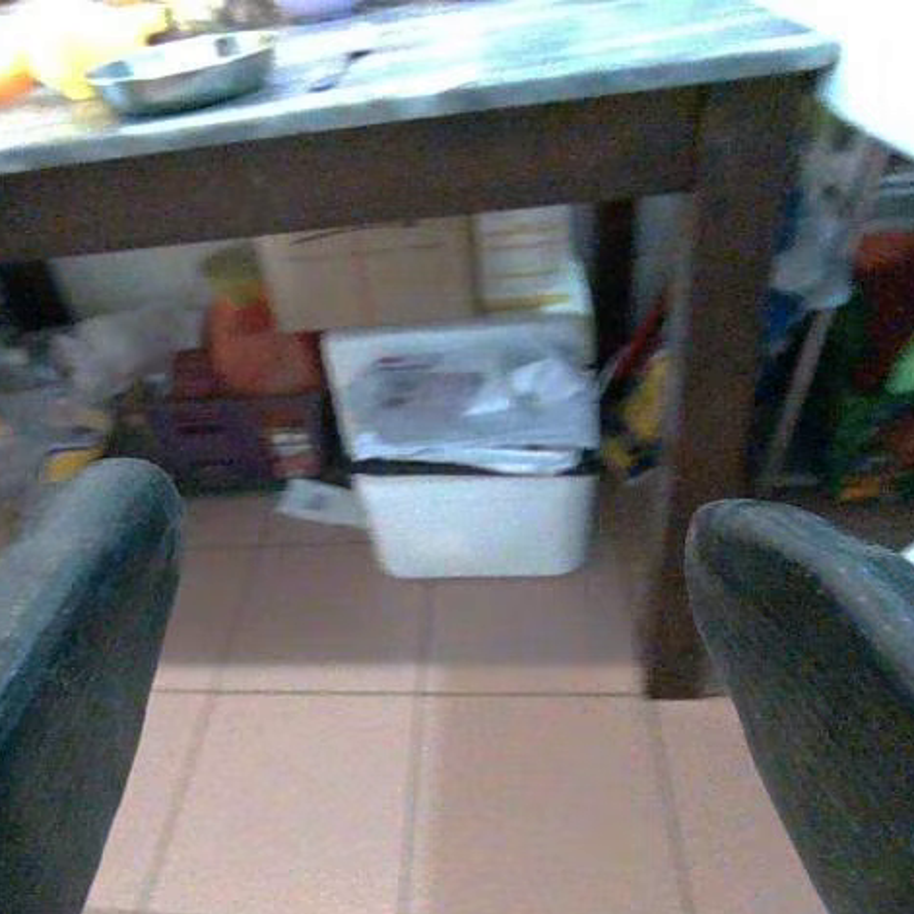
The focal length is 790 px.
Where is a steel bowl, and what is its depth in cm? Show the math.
Pixel: (179, 72)
Edge pixels: (97, 93), (272, 58)
Size in pixels = sqrt((272 - 97)**2 + (93 - 58)**2) = 178 px
Actual size ~ 12.9 cm
Distance = focal length * actual size / size in pixels = 790 * 12.9 / 178 = 57.3 cm
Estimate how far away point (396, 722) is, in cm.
95.8
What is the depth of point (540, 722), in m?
0.931
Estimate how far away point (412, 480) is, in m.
0.994
